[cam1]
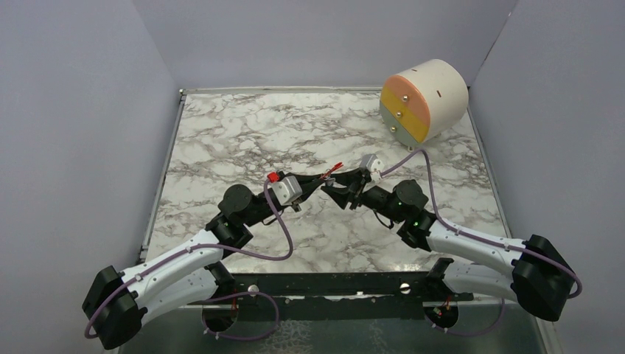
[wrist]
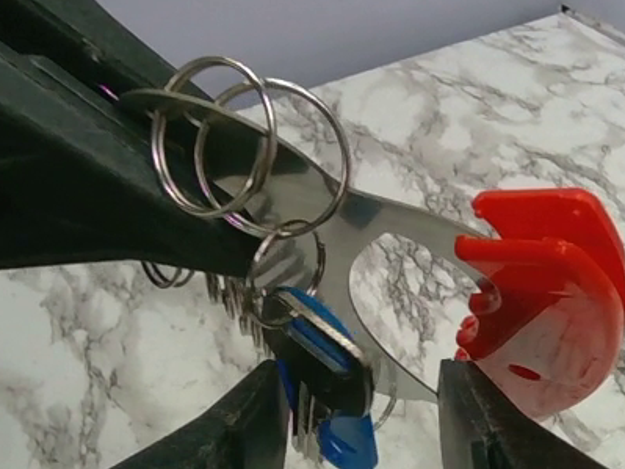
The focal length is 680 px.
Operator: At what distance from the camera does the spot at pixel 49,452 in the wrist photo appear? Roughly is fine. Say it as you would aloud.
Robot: forty-two centimetres
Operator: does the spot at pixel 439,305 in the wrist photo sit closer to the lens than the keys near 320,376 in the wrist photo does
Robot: no
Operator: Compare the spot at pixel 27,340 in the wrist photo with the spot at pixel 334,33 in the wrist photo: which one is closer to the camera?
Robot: the spot at pixel 27,340 in the wrist photo
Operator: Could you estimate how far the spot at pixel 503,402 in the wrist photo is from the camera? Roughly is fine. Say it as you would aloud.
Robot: eleven centimetres
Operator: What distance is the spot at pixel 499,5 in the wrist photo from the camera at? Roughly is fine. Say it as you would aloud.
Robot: eighty-two centimetres
